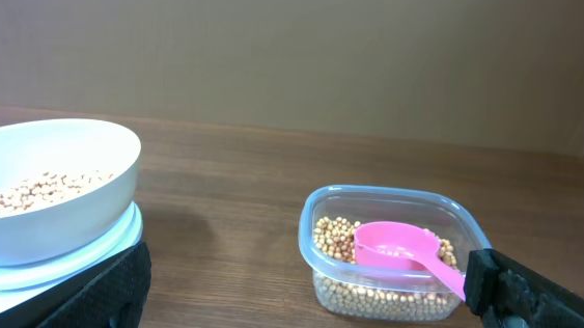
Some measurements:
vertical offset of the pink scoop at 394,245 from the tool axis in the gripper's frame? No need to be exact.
The TCP, moving up or down in the end effector's frame to center on the pink scoop at 394,245, needs to go 6 inches down.

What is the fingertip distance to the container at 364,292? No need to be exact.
Something like 8 inches.

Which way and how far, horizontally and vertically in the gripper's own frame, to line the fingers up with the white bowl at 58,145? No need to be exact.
Move 11 inches to the left and 3 inches down.

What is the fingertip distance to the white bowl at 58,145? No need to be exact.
Something like 15 inches.

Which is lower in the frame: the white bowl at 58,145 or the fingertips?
The fingertips are lower in the frame.

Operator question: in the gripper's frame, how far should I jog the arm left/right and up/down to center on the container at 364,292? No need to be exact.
In the gripper's frame, pointing the fingers straight at the container at 364,292 calls for a shift of 2 inches to the right and 6 inches down.

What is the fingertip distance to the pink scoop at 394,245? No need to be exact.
Something like 10 inches.

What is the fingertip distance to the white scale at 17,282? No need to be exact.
Something like 11 inches.

